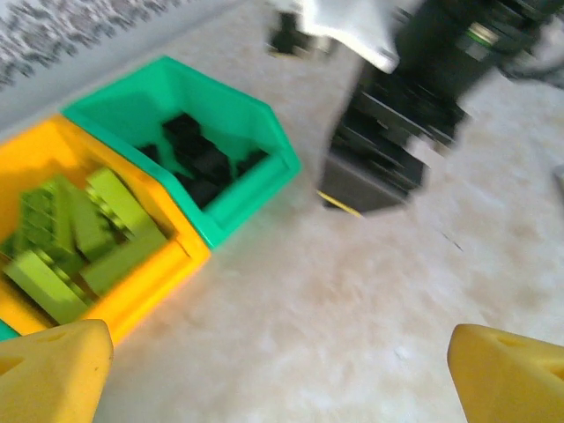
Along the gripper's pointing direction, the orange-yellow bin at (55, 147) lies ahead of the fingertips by 229 millimeters.
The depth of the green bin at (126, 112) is 345 millimeters.
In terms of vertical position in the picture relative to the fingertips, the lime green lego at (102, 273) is further up.
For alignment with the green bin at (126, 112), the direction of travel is left.
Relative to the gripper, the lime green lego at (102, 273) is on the left.
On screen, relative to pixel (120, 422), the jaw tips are higher.
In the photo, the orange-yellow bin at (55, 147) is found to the left of the gripper.
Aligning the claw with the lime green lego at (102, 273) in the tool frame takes 131 millimeters to the left and 80 millimeters down.
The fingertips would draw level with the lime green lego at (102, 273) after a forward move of 141 millimeters.
